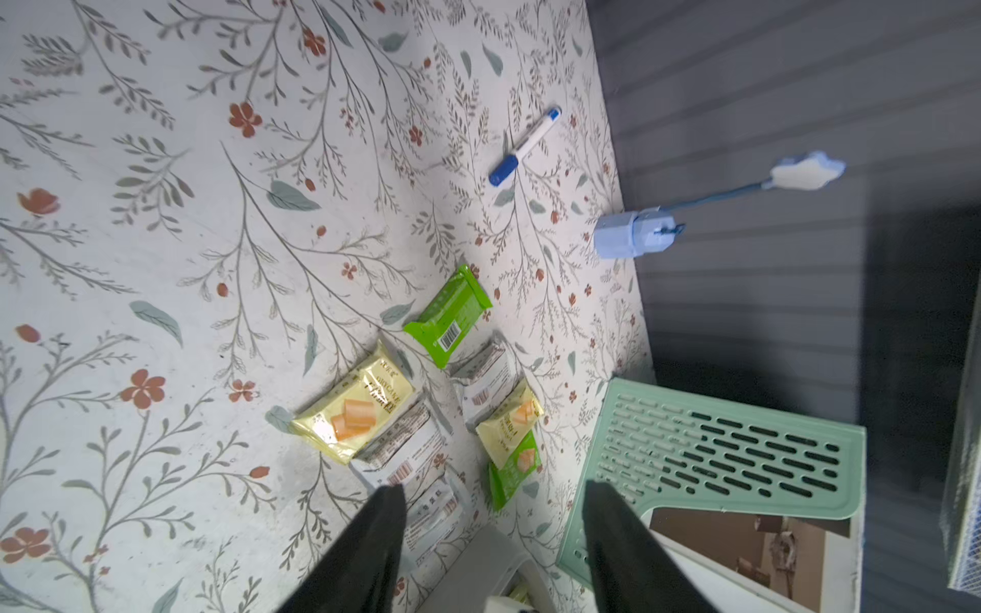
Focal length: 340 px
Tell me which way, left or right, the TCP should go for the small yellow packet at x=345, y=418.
left
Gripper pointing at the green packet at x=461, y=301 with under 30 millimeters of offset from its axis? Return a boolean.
False
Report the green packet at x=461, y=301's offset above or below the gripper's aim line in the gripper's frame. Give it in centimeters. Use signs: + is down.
5.5
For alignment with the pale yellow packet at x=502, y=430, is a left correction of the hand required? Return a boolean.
False
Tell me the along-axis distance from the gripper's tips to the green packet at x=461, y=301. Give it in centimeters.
23.1
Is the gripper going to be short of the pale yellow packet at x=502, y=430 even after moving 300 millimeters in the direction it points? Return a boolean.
False
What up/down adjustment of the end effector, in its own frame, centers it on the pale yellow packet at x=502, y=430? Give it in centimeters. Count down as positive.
18.5
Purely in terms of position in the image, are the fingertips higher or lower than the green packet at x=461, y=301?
Lower
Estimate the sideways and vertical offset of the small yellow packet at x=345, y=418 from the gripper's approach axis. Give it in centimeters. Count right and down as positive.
[-10.6, 9.5]
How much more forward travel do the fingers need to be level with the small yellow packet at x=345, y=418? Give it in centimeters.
12.9
